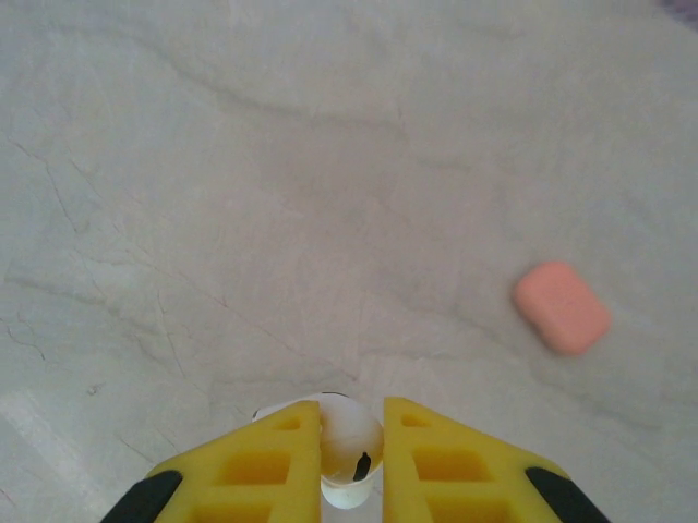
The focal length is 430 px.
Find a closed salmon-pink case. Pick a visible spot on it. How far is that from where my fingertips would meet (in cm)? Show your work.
Where the fingertips would meet: at (350, 424), depth ≈ 9.3 cm
Closed salmon-pink case: at (563, 306), depth ≈ 27.4 cm
Ahead = object depth - fingertip depth = 27.4 - 9.3 = 18.1 cm
Right of the fingertips ≈ 14.0 cm
Down from the fingertips ≈ -0.7 cm
Total distance = sqrt(ahead^2 + right^2 + down^2) = sqrt(18.1^2 + 14.0^2 + (-0.7)^2) = 22.9 cm
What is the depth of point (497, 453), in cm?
6.7
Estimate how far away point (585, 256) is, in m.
0.306
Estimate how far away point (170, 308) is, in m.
0.277
